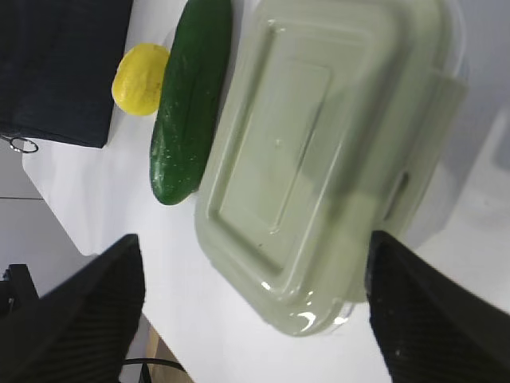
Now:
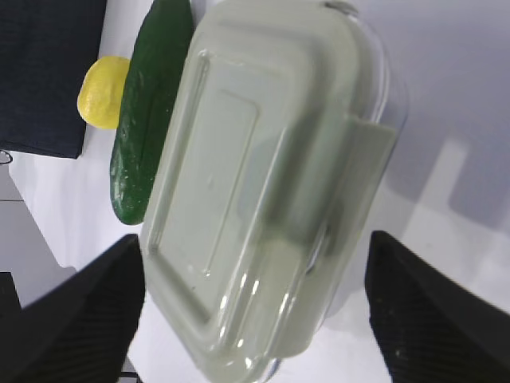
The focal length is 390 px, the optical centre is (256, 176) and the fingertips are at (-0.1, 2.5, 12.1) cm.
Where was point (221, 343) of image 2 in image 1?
[293, 293]
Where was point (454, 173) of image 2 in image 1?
out of view
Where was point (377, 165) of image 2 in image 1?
[450, 120]
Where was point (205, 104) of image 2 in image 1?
[272, 72]
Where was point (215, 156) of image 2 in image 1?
[283, 120]
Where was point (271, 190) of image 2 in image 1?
[348, 143]
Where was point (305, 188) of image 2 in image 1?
[384, 141]
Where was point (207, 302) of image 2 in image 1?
[277, 257]
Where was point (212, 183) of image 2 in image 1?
[280, 145]
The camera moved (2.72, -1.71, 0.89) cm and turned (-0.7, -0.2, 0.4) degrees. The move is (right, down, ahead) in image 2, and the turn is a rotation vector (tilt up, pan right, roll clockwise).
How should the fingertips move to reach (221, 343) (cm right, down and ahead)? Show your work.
Same point in image 1: (293, 293)
Lens distortion: small
Corrected for the turn = (293, 293) rotated by (0.7, 0.2, -0.4) degrees = (295, 288)
Parallax in x = 295 - 221 = 74 px
Pixels from centre = 295 - 256 = 39 px
Depth = (focal length * move right - pixels from centre * move ahead) / parallax = (390 * 2.72 - 39 * 0.89) / 74 = (1060.8 - 34.71) / 74 = 1026.09 / 74 = 13.9 cm
Right of the camera = (x - centre x) * depth / focal length = (221 - 256) * 13.9 / 390 = -1.2 cm
Down from the camera = (y - centre y) * depth / focal length = (343 - 176) * 13.9 / 390 = 6.0 cm
From the fingertips = (right, down, depth) - fingertips = (-1.2, 6.0, 13.9) - (-0.1, 2.5, 12.1) = (-1.1, 3.5, 1.8) cm
Between the fingers? no
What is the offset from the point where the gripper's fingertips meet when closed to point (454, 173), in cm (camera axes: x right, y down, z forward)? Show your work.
Same point in image 1: out of view, so can't triangulate
Depth by eye: about 13.9 cm
Right of the camera = (x - centre x) * depth / focal length = (454 - 256) * 13.9 / 390 = 7.1 cm
Down from the camera = (y - centre y) * depth / focal length = (173 - 176) * 13.9 / 390 = -0.1 cm
From the fingertips = (right, down, depth) - fingertips = (7.1, -0.1, 13.9) - (-0.1, 2.5, 12.1) = (7.2, -2.6, 1.8) cm
Between the fingers? no
